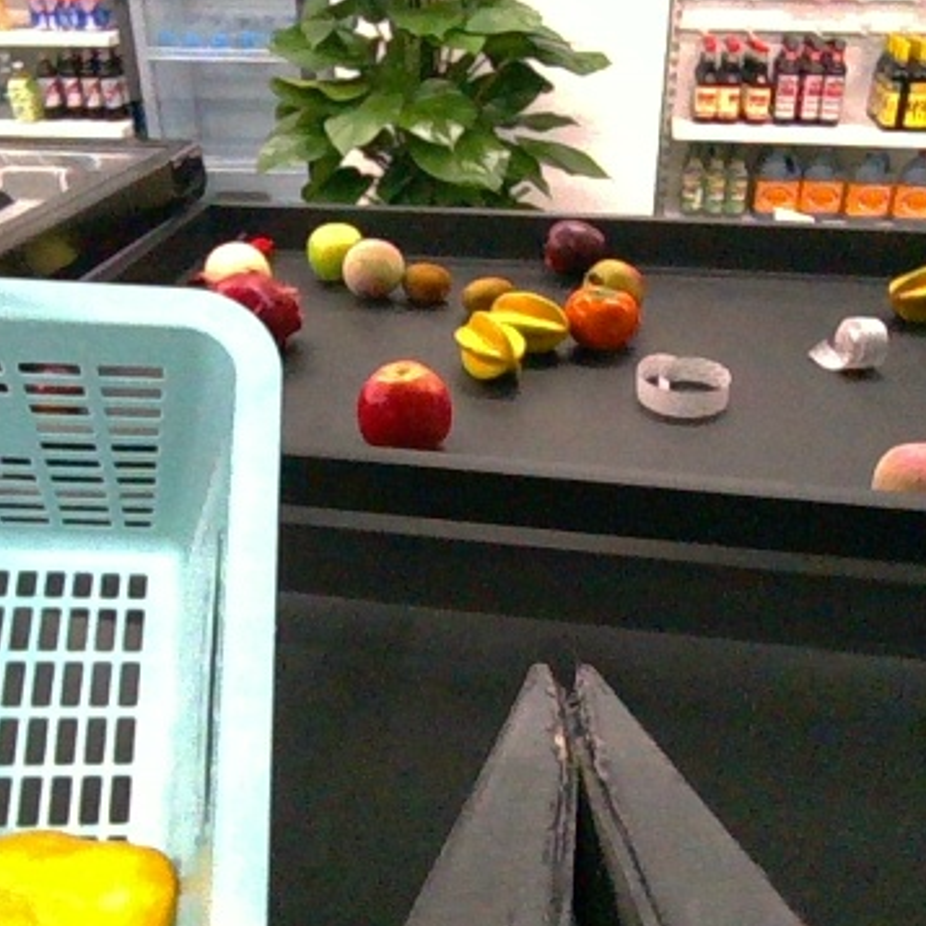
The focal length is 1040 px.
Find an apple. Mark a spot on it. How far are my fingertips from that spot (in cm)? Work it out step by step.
Where the fingertips would meet: pixel (533, 690), depth ≈ 10.0 cm
Apple: pixel (403, 395), depth ≈ 99.3 cm
Ahead = object depth − fingertip depth = 99.3 − 10.0 = 89.3 cm
Right of the fingertips ≈ -5.5 cm
Down from the fingertips ≈ -8.3 cm
Total distance = √(ahead² + right² + down²) = √(89.3² + (-5.5)² + (-8.3)²) = 89.9 cm
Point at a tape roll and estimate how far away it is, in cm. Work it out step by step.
Position in the image: (678, 387)
Edges: (635, 382), (728, 394)
Apparent span = √((728 − 635)² + (394 − 382)²) = 94 px
Actual span ≈ 9.7 cm
Depth = focal length × actual span ÷ apparent span = 1040 × 9.7 ÷ 94 = 107.3 cm
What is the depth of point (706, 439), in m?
1.033
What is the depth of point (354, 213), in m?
1.536
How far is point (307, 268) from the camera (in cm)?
147.4
